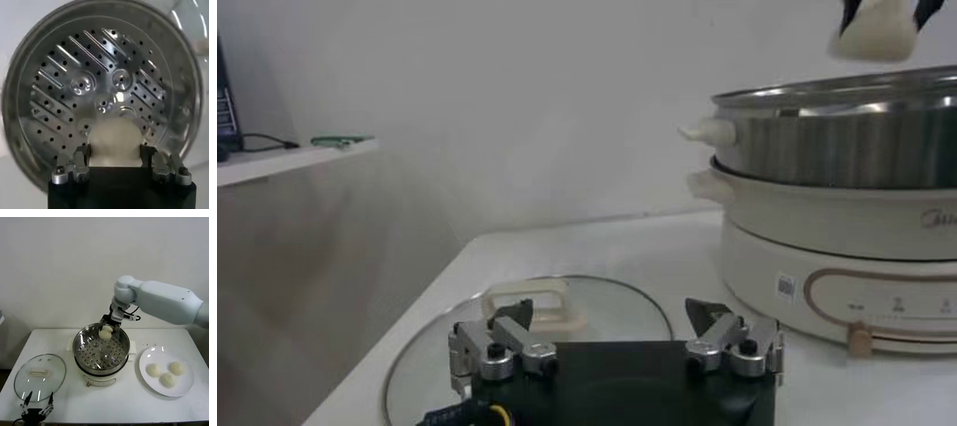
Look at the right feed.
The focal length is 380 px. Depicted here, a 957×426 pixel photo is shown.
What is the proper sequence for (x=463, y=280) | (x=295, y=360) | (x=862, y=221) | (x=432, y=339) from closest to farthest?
(x=862, y=221) < (x=432, y=339) < (x=463, y=280) < (x=295, y=360)

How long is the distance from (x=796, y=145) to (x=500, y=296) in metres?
0.312

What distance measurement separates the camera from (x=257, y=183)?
770 millimetres

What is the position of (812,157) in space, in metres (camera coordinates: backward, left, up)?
(-0.294, -0.172, 0.046)

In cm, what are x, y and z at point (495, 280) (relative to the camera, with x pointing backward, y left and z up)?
(-56.0, 13.9, -9.2)

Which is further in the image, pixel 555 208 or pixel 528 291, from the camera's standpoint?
pixel 555 208

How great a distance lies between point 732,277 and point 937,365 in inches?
6.82

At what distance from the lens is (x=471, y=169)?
73.7 centimetres

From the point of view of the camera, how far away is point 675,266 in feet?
1.731

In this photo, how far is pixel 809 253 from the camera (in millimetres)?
318

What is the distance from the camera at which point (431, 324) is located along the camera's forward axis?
456 mm

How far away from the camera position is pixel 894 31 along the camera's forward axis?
360 mm

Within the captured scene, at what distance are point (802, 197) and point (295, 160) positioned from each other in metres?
0.564

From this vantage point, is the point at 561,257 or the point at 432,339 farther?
the point at 561,257

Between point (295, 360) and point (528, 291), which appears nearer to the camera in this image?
point (528, 291)

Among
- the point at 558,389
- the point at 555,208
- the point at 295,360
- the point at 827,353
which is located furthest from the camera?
the point at 295,360

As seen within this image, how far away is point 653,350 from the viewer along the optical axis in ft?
0.555

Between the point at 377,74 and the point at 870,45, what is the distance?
2.457 ft

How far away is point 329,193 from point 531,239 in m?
0.441

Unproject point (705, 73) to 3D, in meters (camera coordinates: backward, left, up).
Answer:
(-0.660, -0.200, 0.249)

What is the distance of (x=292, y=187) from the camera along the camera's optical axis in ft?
2.523

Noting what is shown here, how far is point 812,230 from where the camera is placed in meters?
0.311

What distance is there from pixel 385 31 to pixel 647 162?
0.527 metres
